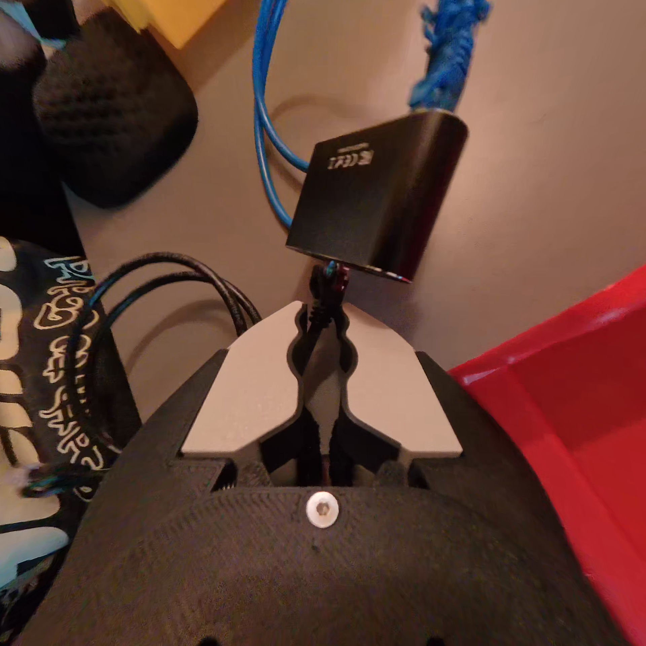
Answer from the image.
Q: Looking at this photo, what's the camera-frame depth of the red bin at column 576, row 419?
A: 120 millimeters.
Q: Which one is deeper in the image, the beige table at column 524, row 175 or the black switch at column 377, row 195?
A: The beige table.
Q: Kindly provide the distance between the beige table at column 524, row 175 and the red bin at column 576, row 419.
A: 125 millimeters.
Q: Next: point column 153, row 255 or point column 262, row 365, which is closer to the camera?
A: Point column 262, row 365.
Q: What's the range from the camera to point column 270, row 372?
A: 86 millimeters.
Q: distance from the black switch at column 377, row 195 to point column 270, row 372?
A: 71 millimeters.
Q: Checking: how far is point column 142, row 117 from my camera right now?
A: 203 millimeters.
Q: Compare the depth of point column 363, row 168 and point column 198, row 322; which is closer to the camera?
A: Point column 363, row 168.
